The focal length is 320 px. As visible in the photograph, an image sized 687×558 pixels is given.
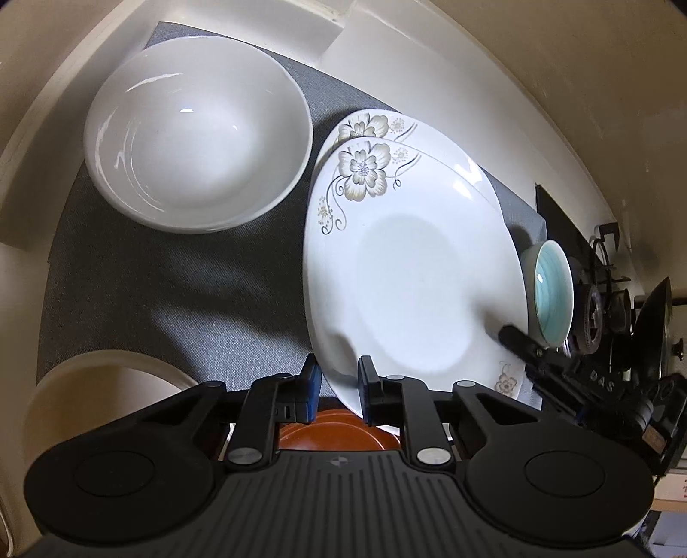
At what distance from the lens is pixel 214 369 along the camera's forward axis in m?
0.173

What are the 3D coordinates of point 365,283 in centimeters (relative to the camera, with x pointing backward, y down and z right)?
(-20.1, -0.5, 1.5)

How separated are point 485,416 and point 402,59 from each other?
361 millimetres

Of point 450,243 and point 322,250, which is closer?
point 322,250

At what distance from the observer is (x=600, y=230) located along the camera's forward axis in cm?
54.4

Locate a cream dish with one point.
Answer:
[99,394]

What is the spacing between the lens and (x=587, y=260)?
49.7 centimetres

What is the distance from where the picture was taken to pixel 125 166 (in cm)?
14.9

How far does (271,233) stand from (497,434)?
169mm

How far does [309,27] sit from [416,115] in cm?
14.0

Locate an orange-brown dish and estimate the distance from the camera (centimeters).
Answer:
(335, 434), 20.5 centimeters

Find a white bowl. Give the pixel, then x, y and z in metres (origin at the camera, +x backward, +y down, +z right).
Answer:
(198, 128), at (-0.168, -0.102, -0.090)

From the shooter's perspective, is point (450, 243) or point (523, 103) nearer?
point (450, 243)

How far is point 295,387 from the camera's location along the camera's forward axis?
103mm

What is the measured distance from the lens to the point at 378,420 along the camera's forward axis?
10.1 cm

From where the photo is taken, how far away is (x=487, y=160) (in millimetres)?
337

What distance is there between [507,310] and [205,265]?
0.245 meters

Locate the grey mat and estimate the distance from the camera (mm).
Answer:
(171,279), 164 mm

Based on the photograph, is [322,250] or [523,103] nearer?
[322,250]

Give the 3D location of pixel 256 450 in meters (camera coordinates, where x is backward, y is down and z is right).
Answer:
(-0.063, 0.035, -0.019)

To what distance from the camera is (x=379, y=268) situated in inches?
8.31
